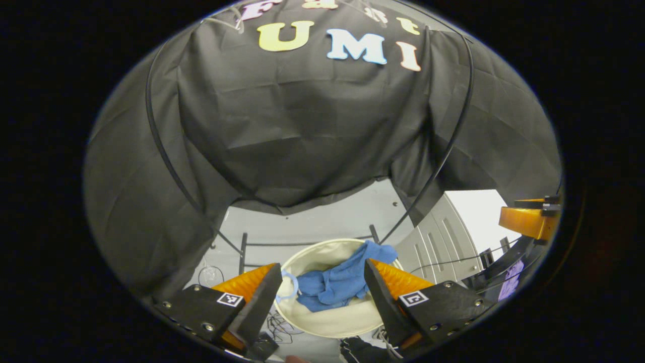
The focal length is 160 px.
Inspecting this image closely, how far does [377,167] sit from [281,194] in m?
0.766

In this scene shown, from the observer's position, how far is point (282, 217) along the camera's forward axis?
1181mm

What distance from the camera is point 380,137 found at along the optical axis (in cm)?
98.4

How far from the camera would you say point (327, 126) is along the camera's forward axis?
0.864 m

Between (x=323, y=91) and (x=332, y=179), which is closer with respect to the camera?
(x=323, y=91)

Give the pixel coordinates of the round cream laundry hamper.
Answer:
(342, 322)

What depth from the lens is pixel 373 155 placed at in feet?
3.539

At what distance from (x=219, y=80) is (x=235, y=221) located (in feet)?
3.835

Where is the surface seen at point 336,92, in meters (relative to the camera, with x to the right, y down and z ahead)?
(0.080, -0.559, 0.730)

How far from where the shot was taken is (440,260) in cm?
48.8

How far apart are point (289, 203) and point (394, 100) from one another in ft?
3.622

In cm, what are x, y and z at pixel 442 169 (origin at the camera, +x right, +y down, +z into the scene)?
(92.3, -13.1, 97.6)

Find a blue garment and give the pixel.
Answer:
[337,282]

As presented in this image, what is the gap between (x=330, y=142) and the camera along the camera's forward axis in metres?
0.940

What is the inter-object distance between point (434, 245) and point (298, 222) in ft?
2.994

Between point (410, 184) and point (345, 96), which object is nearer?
point (345, 96)

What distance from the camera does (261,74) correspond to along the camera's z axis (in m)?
0.598

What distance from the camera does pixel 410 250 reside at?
734 mm

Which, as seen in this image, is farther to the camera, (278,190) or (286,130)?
(278,190)
